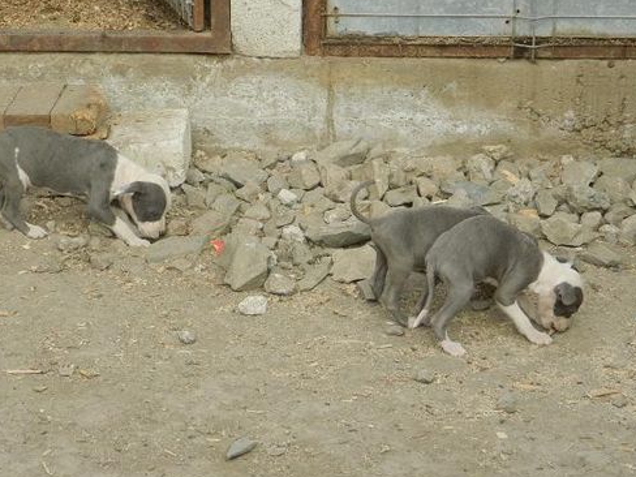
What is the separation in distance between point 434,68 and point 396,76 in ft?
0.75

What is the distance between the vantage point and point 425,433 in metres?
6.28

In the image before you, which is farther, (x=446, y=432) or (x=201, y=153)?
(x=201, y=153)

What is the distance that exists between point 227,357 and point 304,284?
872mm

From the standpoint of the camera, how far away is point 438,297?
7.61 metres

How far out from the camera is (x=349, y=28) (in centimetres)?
899

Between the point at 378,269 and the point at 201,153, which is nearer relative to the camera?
the point at 378,269

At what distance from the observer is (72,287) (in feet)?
25.2

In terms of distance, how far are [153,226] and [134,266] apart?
1.06 ft

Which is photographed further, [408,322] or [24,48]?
[24,48]

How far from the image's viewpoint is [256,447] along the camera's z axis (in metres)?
6.13

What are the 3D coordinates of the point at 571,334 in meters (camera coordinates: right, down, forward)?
(1.21, 0.46, 7.30)

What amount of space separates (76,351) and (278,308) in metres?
1.08

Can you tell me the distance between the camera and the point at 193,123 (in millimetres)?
9155

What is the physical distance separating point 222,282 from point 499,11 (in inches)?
98.3

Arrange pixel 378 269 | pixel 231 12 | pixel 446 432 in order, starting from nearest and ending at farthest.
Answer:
pixel 446 432 → pixel 378 269 → pixel 231 12

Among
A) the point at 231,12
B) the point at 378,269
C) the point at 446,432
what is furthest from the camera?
the point at 231,12

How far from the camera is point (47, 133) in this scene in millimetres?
8257

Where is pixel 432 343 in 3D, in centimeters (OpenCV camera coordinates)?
(54, 49, 718)

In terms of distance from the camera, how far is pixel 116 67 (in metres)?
9.03

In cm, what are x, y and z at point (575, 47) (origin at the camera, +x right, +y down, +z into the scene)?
(151, -112, 897)

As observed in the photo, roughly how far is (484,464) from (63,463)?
65.4 inches

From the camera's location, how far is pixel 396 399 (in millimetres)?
6579
